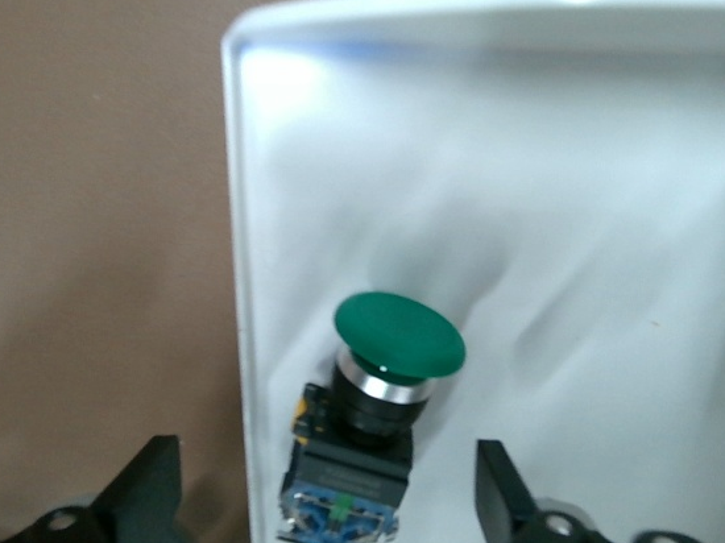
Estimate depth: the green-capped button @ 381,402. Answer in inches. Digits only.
7.4
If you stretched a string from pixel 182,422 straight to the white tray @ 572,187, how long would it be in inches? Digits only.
8.9
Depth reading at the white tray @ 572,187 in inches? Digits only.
8.2
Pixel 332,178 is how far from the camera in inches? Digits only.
8.7
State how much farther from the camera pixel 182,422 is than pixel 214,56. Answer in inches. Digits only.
2.3
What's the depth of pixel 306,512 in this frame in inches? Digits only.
8.0
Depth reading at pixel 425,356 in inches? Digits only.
7.4
